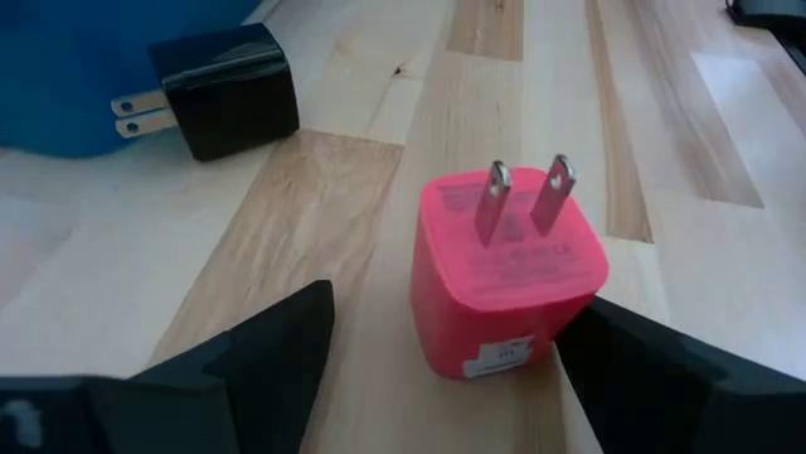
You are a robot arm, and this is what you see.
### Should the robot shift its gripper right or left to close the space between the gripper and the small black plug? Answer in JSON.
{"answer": "left"}

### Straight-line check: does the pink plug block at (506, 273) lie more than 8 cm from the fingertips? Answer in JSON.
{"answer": false}

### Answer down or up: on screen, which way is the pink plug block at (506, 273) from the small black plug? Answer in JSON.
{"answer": "down"}

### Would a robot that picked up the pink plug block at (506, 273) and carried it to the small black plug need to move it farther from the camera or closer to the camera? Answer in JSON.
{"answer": "farther"}

